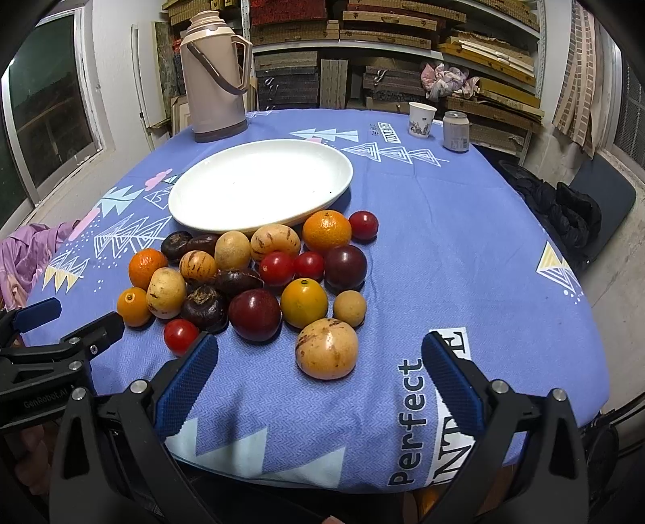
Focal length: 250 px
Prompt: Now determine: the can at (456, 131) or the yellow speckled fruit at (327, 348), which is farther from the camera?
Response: The can

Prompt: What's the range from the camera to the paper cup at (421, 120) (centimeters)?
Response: About 49.3 centimeters

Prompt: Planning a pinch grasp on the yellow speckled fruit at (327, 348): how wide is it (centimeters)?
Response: About 4.1 centimeters

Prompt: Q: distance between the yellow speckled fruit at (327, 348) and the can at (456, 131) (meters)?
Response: About 0.545 meters

